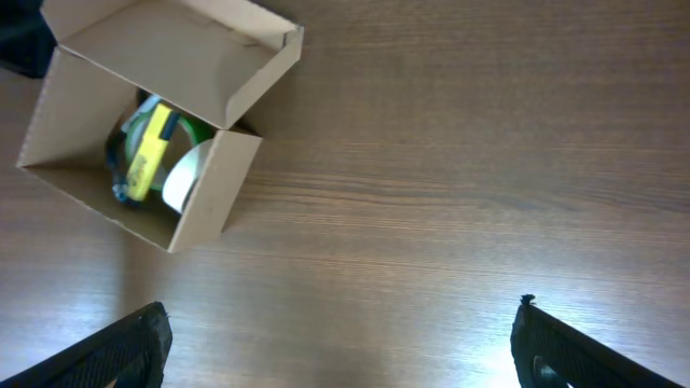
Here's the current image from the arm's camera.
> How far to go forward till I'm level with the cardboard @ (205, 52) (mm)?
328
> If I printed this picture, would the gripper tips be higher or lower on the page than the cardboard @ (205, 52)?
lower
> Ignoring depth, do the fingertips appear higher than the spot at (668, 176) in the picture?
no
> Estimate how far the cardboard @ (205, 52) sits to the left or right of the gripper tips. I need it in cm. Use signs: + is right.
-14.8
